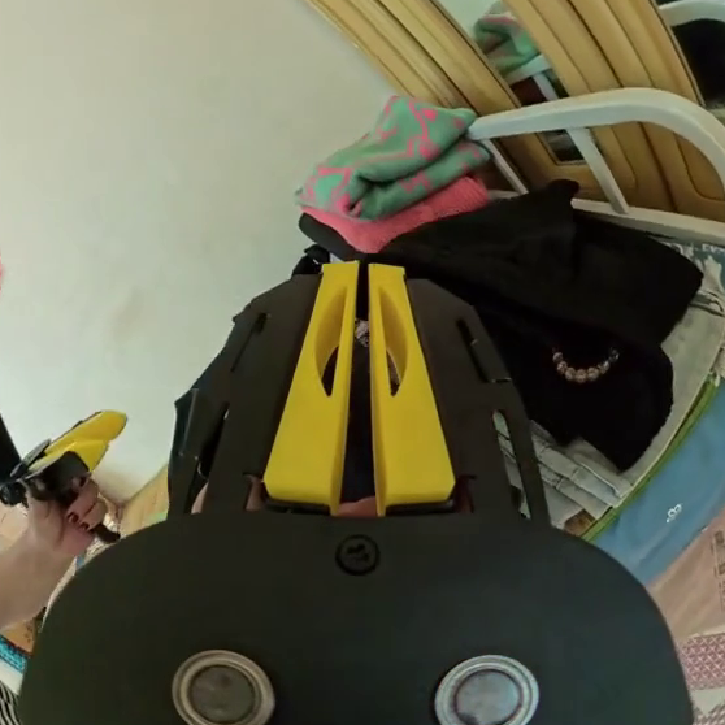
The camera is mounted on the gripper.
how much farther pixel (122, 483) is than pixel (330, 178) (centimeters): 70.3
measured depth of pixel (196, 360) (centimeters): 104.0
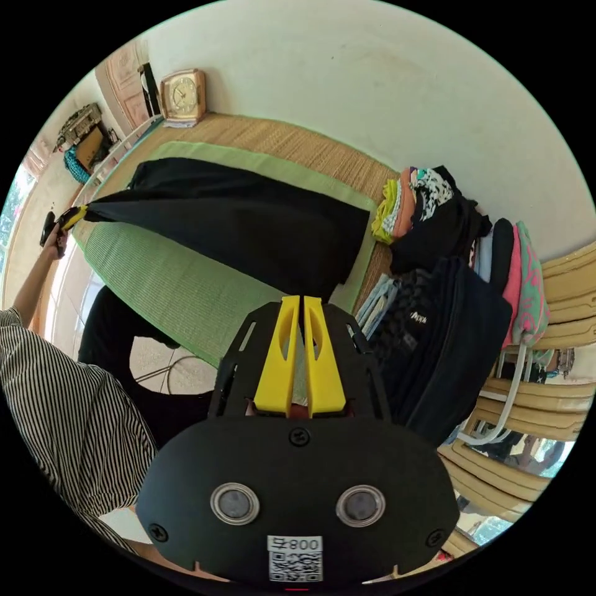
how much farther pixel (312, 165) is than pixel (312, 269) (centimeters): 6.8
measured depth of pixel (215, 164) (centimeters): 37.1
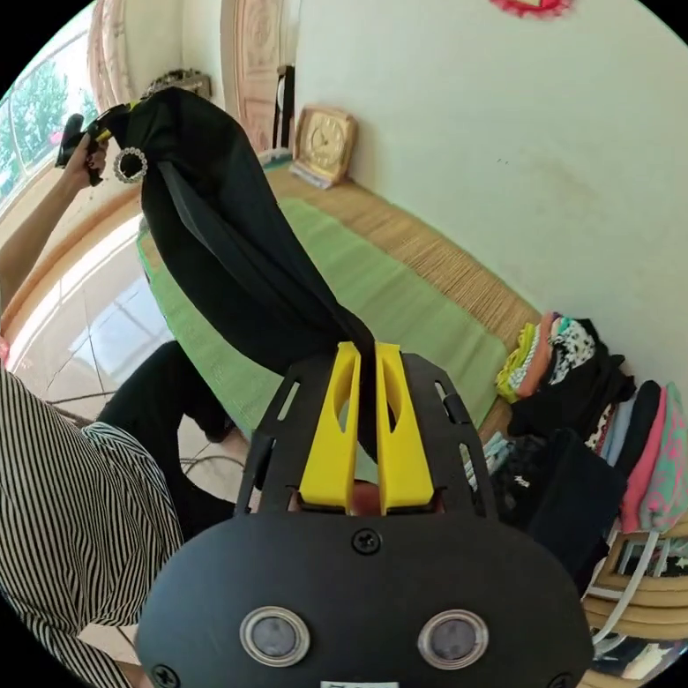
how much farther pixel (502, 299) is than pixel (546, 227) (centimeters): 16.1
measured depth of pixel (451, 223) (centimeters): 72.0
